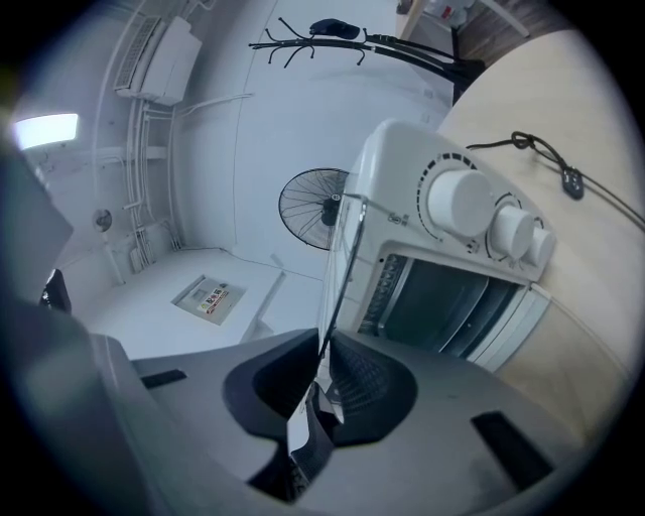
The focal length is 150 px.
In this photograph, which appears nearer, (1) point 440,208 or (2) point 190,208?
(1) point 440,208

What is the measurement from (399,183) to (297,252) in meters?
1.606

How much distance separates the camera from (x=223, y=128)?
1154mm

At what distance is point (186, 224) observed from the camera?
1648mm

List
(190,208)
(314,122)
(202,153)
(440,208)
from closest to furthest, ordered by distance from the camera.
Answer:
(440,208) < (314,122) < (202,153) < (190,208)

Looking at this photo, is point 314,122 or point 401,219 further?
point 314,122

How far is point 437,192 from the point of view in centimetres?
6.7

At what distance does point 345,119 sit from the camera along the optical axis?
3.497ft

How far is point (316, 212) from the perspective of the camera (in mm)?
1105

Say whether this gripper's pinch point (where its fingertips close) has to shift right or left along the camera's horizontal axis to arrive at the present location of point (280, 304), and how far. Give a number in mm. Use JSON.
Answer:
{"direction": "left", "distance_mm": 378}

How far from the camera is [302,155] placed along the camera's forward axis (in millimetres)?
1247

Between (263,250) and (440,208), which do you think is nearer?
(440,208)

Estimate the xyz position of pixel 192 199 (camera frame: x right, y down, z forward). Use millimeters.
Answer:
(-1627, -682, 1502)

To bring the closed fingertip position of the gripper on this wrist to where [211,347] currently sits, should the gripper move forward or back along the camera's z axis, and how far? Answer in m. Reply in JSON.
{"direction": "forward", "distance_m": 0.673}

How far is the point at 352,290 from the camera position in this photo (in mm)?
111

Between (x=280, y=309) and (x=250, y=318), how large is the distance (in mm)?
288

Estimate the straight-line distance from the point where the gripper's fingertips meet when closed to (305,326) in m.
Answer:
1.209

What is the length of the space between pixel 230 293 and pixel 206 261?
685 mm

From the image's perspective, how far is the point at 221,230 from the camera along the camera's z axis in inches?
66.15

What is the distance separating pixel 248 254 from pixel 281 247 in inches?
17.97

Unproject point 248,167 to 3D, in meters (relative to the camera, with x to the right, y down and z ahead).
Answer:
(-0.755, -0.871, 1.335)

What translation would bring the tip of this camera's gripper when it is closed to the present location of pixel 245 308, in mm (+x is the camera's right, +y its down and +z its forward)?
(-632, 408, 1030)

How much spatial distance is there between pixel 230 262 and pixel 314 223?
1.231m

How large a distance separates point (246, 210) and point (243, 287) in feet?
2.733

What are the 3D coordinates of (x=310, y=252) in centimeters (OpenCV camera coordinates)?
(-12.6, -0.9, 162.1)

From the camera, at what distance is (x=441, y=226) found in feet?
0.249

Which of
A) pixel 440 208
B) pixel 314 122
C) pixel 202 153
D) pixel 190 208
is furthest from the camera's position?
pixel 190 208
